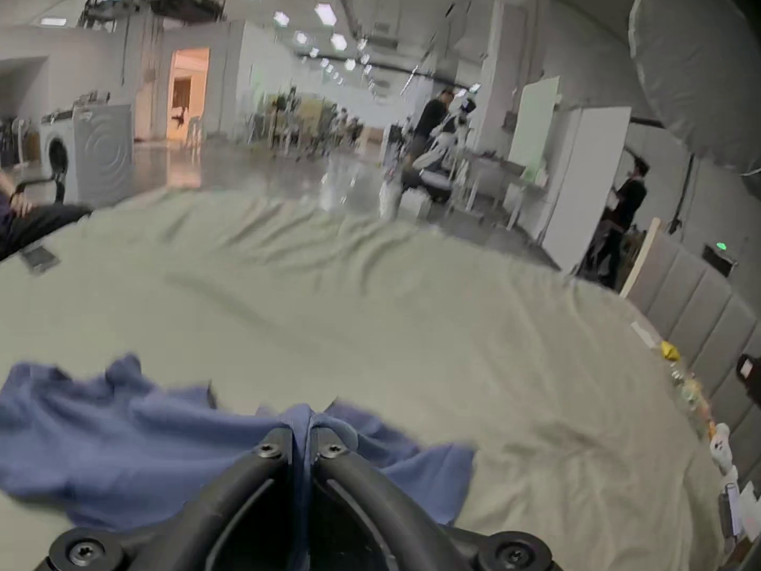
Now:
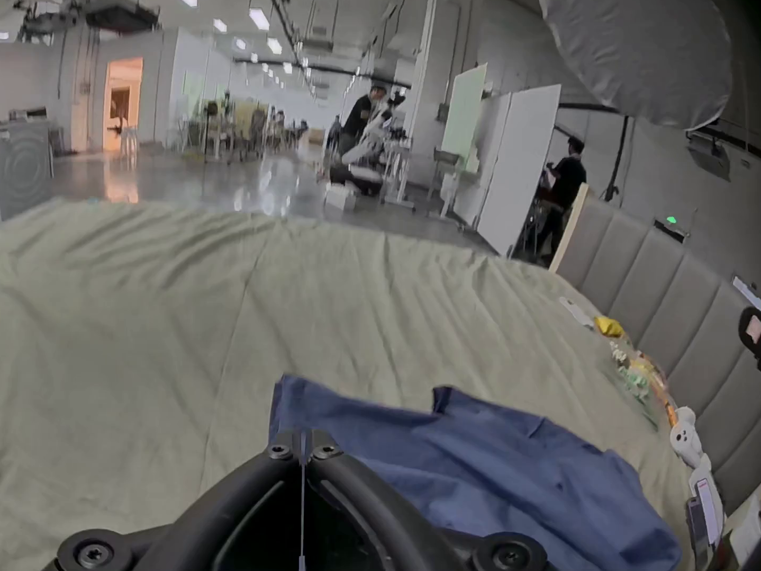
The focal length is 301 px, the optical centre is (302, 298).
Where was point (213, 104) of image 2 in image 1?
[282, 99]
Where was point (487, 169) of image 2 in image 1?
[555, 184]
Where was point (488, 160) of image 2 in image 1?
[556, 175]
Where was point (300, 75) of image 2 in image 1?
[360, 72]
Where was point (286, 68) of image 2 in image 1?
[349, 64]
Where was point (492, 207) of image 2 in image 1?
[558, 224]
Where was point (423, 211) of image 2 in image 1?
[489, 221]
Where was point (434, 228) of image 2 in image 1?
[495, 238]
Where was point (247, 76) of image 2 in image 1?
[308, 71]
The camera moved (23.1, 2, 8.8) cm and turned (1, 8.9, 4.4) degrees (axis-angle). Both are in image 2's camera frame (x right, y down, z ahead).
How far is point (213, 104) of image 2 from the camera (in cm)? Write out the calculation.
Match in image 1: (282, 99)
Lens distortion: too large to triangulate
Depth by eye ≈ 493.4 cm
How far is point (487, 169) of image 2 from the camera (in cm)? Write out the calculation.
Match in image 1: (555, 184)
Lens distortion: too large to triangulate
Depth by eye ≈ 289.9 cm
